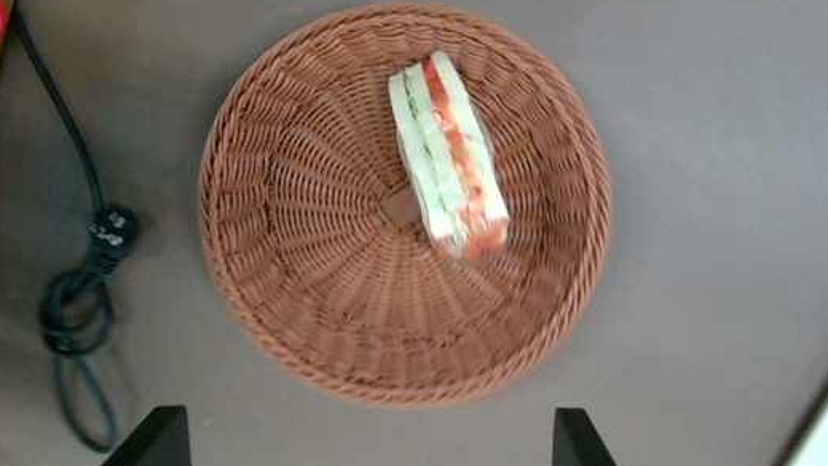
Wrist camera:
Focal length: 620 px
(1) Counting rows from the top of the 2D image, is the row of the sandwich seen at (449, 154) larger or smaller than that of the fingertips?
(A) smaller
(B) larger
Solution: (A)
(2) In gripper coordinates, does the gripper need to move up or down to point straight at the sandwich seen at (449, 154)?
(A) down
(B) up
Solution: (B)
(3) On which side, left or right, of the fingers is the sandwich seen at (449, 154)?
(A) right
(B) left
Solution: (A)
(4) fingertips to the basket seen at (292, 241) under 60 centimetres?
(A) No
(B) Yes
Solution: (B)
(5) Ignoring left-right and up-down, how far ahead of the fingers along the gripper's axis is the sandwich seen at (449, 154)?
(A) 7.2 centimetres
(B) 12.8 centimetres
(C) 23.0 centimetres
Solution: (C)
